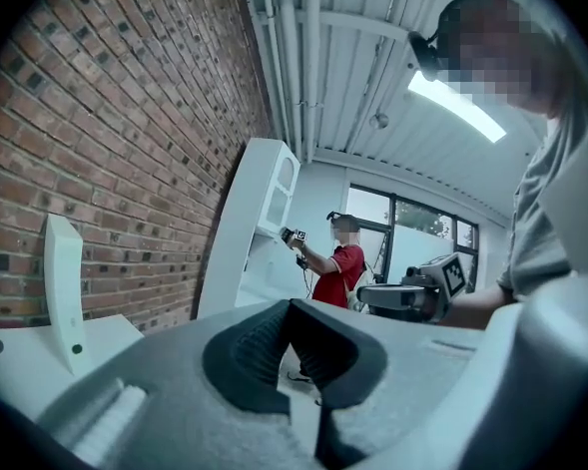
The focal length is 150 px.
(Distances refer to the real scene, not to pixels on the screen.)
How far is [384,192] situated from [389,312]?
9.405 feet

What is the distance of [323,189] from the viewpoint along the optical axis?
2244mm

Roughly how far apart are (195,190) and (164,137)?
31.9cm

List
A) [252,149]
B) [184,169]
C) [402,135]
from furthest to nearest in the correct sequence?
[402,135] → [252,149] → [184,169]

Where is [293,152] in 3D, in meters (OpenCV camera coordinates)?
(-0.011, -1.186, 1.974)

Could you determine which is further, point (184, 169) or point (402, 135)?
point (402, 135)

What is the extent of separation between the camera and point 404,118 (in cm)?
127.2

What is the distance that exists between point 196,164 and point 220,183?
0.256 meters

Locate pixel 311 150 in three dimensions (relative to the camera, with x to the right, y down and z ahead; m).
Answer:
(0.246, -1.141, 1.843)

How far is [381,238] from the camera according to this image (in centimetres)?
242.3

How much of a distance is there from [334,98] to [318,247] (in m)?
1.922

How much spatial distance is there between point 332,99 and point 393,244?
7.790 feet

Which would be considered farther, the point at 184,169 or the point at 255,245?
the point at 255,245

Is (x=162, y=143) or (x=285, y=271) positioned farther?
(x=285, y=271)

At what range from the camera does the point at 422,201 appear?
91.07 inches

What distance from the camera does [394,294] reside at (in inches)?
7.60

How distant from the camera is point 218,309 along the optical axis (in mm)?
827

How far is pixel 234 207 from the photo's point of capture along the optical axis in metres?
0.907

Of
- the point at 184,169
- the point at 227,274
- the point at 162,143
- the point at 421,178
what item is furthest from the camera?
the point at 421,178

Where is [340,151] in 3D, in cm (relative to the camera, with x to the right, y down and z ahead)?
(78.6, -138.9, 223.4)

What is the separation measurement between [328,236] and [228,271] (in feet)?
5.142

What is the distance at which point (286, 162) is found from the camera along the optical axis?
106.3 centimetres

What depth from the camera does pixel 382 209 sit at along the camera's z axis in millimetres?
2449
